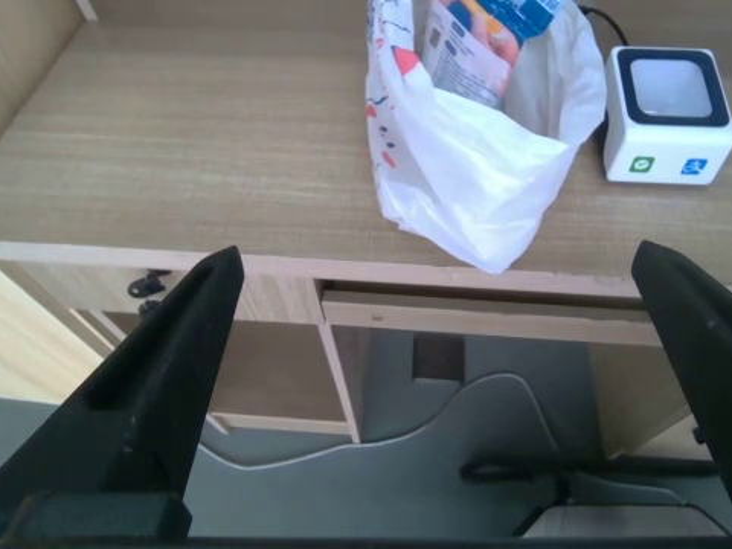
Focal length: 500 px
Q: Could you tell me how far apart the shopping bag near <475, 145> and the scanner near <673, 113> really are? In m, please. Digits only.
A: 0.206
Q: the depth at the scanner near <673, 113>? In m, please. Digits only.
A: 0.400
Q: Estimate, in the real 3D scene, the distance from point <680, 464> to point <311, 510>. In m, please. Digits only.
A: 0.729
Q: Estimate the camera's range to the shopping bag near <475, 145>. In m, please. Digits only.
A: 0.320
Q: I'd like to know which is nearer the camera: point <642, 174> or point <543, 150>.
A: point <543, 150>
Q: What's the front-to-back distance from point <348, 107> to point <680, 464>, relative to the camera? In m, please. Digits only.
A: 0.438
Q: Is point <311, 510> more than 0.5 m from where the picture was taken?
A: yes
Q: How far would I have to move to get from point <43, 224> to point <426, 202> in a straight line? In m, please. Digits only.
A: 0.328
